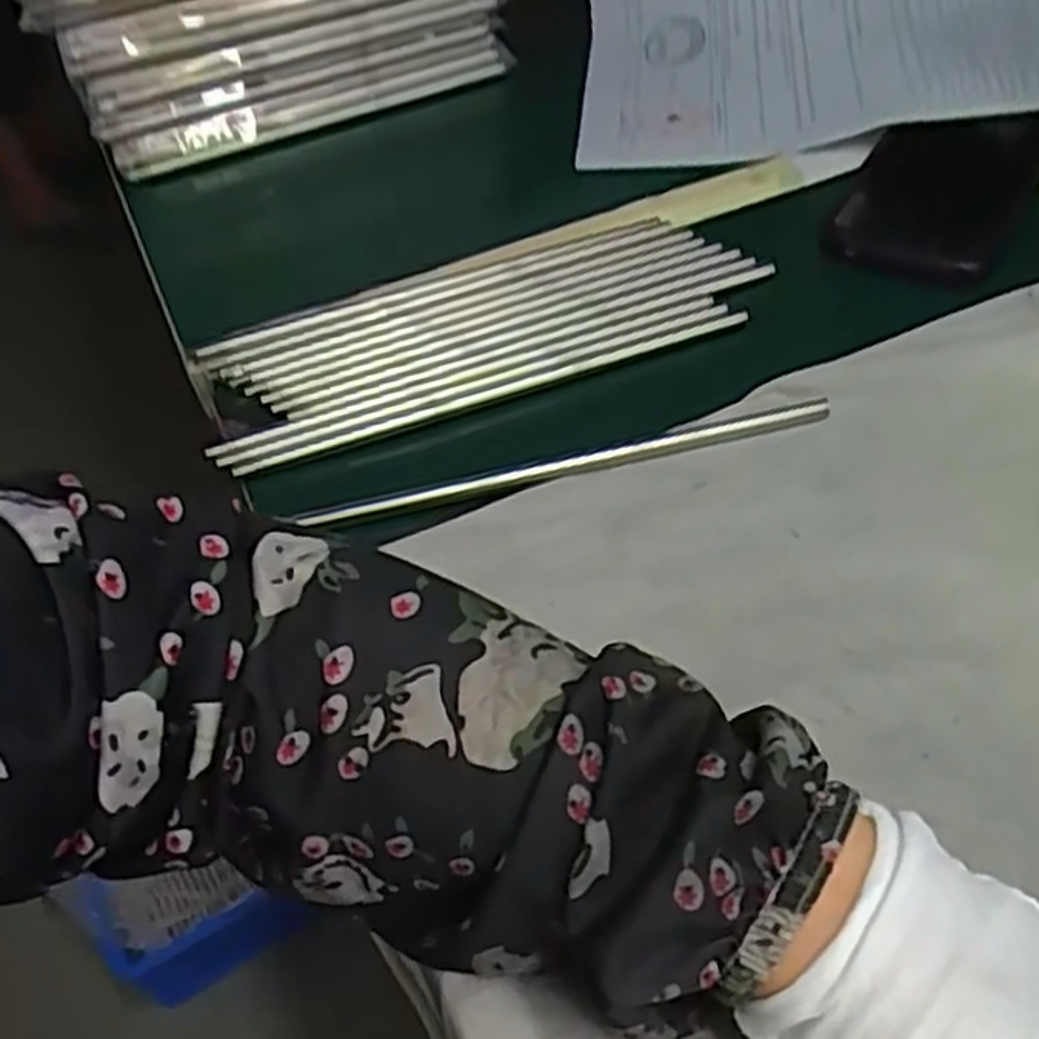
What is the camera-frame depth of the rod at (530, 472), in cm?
39.2
